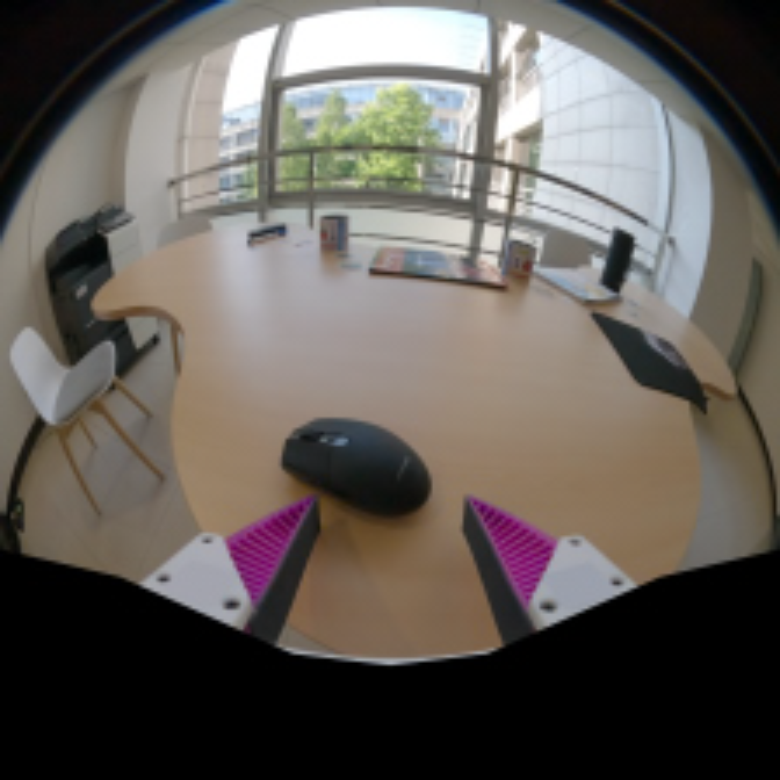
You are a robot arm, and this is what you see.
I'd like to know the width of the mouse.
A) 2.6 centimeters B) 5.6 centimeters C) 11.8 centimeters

B)

